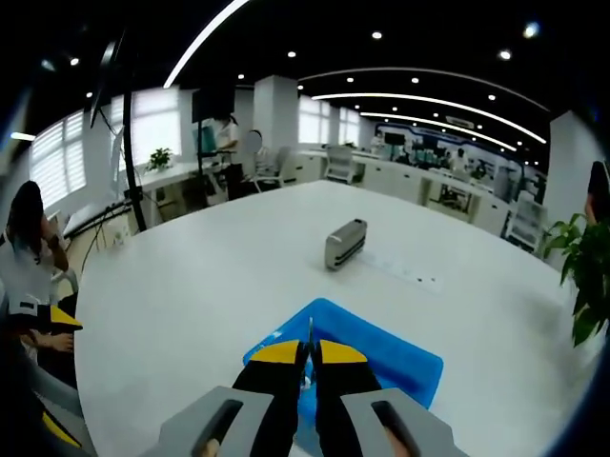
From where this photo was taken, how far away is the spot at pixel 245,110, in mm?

3903 mm.

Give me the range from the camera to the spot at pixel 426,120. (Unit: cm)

426.5 cm.

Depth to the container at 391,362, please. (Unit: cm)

18.6 cm.

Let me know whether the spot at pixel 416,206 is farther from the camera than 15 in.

Yes.

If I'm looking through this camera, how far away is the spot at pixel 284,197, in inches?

30.2 in.

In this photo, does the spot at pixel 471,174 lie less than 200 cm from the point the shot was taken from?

No.

